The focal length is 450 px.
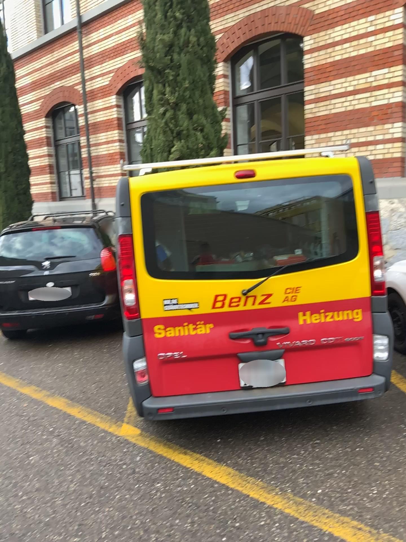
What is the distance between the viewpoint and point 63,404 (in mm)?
3887

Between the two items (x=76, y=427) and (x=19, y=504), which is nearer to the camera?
(x=19, y=504)

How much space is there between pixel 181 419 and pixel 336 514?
4.57 feet

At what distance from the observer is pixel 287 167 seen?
9.39 ft

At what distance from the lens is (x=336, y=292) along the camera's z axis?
2928 millimetres

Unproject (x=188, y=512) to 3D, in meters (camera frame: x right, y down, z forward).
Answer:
(-0.07, 1.32, 2.40)

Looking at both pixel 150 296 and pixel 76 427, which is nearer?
pixel 150 296

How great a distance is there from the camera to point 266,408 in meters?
3.16

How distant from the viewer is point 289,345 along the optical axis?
9.64 ft

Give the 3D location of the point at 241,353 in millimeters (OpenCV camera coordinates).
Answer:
(254, 576, 2934)

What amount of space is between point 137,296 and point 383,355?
1708 millimetres

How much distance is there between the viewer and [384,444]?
2.91m

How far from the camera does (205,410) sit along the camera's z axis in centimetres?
304

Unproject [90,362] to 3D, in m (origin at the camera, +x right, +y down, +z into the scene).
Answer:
(-1.19, 1.04, 4.83)

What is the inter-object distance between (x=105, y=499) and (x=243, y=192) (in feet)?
6.55

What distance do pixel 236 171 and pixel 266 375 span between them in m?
1.33

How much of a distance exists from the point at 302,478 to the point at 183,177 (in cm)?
196

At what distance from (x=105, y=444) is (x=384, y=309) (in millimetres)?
2138

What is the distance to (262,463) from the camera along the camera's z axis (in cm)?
282

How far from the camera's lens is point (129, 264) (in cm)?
294
